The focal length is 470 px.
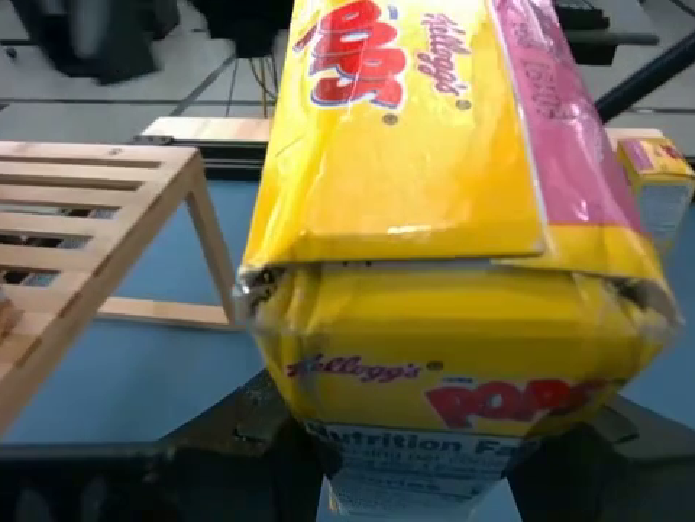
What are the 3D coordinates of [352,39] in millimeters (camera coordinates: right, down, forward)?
(1, -31, 66)

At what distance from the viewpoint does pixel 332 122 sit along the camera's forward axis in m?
0.059

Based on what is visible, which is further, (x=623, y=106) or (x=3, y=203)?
(x=623, y=106)

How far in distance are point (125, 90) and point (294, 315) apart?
11.469 ft

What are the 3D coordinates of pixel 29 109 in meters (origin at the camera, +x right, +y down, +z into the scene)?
(-1.925, -0.917, 2.904)

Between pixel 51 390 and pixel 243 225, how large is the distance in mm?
243

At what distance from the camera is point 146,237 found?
0.889 feet

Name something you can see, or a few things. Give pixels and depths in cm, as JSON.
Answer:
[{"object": "yellow cereal box", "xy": [456, 276], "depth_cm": 4.9}]

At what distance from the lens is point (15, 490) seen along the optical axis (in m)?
0.037

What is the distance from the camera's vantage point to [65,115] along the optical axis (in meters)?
2.803

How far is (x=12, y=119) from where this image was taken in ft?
9.214

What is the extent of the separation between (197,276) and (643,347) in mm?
465

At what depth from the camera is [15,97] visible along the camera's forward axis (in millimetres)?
3049

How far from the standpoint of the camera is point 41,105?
295.0 cm

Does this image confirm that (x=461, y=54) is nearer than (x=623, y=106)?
Yes

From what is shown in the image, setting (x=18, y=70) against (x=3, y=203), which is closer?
(x=3, y=203)

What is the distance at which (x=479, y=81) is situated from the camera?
0.061 meters

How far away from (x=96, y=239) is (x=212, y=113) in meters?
2.677
